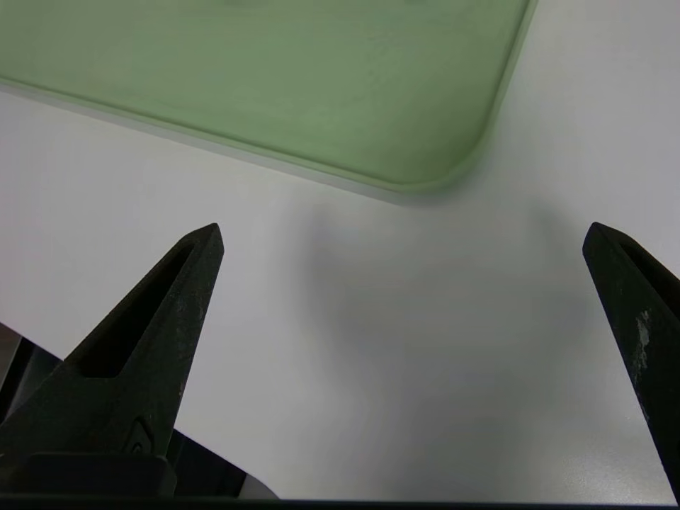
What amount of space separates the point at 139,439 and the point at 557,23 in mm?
212

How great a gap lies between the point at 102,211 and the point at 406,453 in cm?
21.5

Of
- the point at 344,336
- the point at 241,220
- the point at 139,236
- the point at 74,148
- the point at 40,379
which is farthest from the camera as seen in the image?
the point at 40,379

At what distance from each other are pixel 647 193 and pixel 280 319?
16.2cm

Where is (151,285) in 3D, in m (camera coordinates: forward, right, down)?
(0.093, -0.038, 0.006)

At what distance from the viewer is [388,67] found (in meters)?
0.215

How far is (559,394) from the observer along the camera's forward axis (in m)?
0.169

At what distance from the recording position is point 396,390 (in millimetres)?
193

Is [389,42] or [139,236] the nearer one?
[389,42]

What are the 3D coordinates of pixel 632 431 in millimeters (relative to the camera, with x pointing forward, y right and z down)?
(158, 105, 63)

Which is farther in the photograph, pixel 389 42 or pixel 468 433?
pixel 389 42

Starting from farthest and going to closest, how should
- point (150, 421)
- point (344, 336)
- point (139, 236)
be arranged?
point (139, 236)
point (344, 336)
point (150, 421)

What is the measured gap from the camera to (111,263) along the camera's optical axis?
10.42 inches

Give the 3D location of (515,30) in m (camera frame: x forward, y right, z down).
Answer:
(0.194, 0.076, -0.097)

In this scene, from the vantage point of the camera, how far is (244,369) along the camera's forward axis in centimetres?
22.2

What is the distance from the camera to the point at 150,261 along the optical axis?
0.254m

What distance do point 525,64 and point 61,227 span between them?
0.272 metres

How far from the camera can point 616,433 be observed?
0.160 m

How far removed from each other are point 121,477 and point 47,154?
30.4 cm

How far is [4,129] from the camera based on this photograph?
12.54 inches

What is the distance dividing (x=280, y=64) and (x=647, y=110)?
169mm

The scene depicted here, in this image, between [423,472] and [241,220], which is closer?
[423,472]

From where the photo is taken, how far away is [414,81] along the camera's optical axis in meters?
0.209
